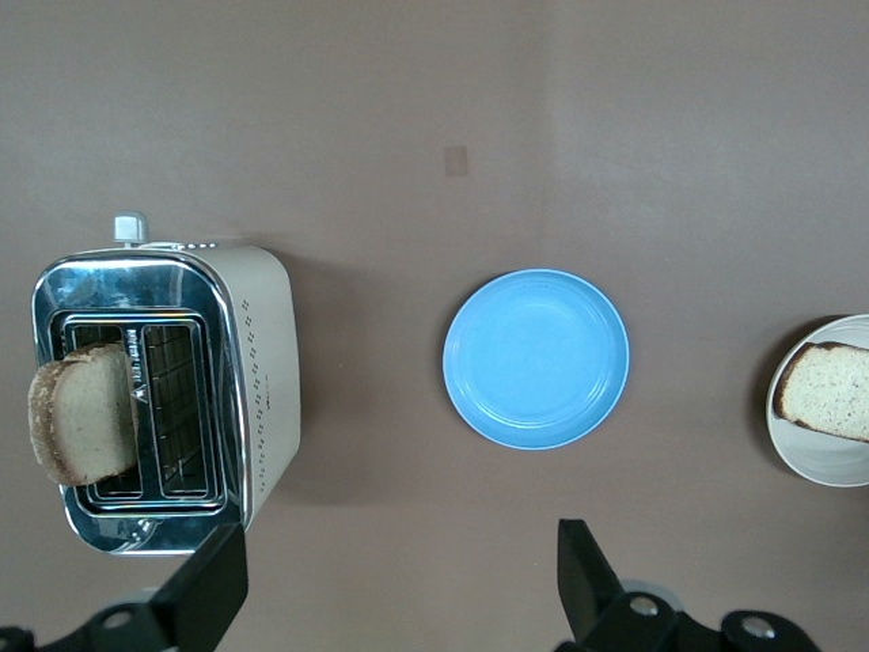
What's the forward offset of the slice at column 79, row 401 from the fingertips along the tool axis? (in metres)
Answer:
0.210 m more.
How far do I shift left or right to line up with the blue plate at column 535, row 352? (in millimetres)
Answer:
It's 115 mm right.
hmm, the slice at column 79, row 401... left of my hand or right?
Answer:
Left, no doubt.
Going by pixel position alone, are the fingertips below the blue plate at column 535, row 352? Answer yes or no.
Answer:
Yes.
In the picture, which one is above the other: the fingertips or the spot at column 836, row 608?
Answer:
In the picture, the fingertips are above the spot at column 836, row 608.
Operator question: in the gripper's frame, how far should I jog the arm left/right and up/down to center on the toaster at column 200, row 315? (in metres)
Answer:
Move the gripper 0.168 m left and 0.054 m up.
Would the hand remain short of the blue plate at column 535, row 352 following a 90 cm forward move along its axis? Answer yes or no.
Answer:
no
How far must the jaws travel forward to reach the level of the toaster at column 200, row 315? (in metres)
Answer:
Close to 0.230 m.
